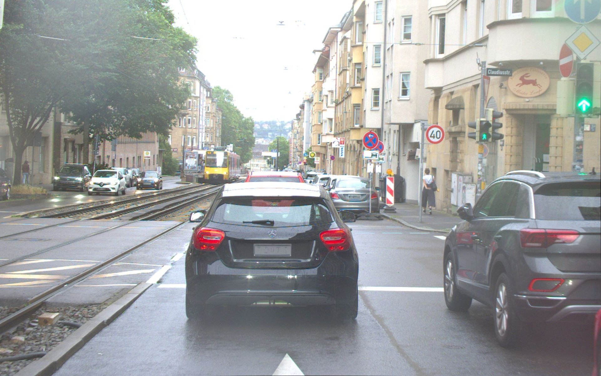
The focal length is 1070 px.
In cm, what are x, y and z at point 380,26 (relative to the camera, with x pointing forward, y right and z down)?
(6757, 517, -984)

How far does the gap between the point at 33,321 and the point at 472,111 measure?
27815mm

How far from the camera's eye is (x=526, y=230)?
9.00m

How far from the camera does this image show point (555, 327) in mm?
9023

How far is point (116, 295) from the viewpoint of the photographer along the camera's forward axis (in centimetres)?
1267

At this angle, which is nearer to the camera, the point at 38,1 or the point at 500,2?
the point at 500,2

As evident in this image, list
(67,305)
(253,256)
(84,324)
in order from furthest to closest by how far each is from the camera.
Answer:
(67,305), (84,324), (253,256)

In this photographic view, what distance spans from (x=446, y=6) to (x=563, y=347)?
35540 millimetres

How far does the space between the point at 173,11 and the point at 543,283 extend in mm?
66468

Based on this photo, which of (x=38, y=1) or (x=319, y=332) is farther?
(x=38, y=1)

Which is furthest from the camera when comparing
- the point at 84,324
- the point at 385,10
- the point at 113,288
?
the point at 385,10

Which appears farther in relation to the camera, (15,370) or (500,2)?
(500,2)

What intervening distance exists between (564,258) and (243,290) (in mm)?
3115

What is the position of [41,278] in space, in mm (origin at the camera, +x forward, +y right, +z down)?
(14175, -3395, 1230)

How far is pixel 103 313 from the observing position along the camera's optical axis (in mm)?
11428

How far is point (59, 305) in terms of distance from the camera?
465 inches

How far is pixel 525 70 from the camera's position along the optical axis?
1172 inches

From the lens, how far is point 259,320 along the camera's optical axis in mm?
10738

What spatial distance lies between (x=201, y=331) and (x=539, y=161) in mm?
21783

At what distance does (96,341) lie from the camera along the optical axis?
31.7ft

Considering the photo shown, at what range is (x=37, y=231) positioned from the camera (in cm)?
2384

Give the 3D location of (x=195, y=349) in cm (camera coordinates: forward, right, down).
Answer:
(941, -91, 144)

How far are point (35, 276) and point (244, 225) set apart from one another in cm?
498
